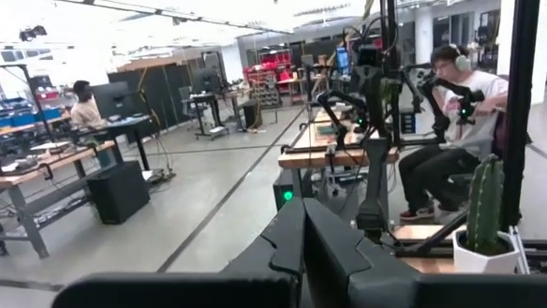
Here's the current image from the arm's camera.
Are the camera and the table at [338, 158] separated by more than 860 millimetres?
yes
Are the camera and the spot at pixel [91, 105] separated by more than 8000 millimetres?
no
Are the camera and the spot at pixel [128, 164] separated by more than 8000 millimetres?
no
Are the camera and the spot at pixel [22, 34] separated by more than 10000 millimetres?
no
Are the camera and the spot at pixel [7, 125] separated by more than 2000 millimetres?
yes
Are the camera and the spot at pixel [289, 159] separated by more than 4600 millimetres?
no
